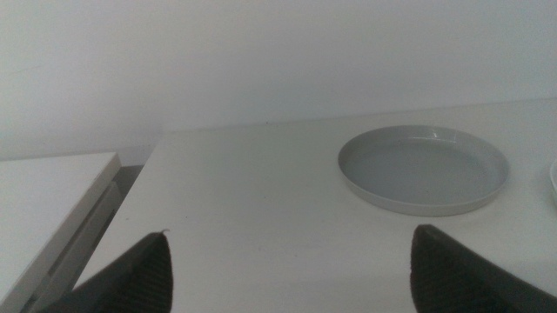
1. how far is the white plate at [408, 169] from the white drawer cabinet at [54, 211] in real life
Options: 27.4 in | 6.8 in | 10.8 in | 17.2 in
17.2 in
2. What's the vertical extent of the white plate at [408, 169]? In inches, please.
0.7 in
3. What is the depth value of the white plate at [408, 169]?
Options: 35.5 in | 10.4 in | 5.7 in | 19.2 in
19.2 in
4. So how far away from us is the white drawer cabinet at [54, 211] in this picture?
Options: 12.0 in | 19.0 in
19.0 in
